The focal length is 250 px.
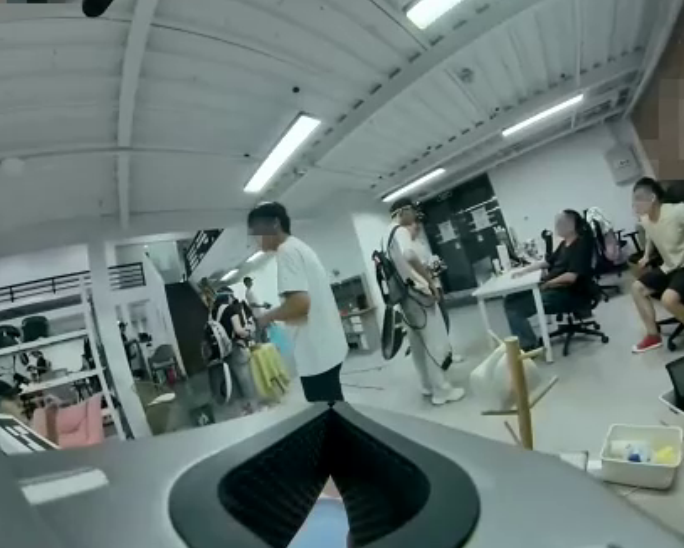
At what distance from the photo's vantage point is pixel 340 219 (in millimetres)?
4465

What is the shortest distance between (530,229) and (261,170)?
14.982 ft

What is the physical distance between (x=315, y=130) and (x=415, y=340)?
235.3 cm

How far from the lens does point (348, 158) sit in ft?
11.177

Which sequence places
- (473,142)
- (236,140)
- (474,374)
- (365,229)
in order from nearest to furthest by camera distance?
(474,374)
(236,140)
(473,142)
(365,229)

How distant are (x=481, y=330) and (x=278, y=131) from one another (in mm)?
3581

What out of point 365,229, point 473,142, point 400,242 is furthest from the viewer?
point 365,229

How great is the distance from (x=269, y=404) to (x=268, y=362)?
522 millimetres

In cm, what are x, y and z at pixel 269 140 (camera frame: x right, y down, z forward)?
(-76.4, -142.8, 248.0)

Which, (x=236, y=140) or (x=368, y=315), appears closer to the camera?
(x=236, y=140)

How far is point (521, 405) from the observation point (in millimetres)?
318

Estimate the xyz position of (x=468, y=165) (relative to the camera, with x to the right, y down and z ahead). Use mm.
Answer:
(2310, -1991, 4211)

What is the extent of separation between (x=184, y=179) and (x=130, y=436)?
10.120 feet

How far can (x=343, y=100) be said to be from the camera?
2198mm

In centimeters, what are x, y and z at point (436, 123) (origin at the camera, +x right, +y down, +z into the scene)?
(125.5, -200.4, 301.0)

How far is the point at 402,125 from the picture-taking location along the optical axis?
2.900 metres

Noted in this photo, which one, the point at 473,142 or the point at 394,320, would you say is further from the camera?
the point at 473,142

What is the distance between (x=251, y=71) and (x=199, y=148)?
1017mm

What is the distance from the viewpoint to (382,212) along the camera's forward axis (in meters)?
4.764

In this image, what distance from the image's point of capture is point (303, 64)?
1.653 meters

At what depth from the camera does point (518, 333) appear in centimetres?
205.5

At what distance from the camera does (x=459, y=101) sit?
2606 millimetres
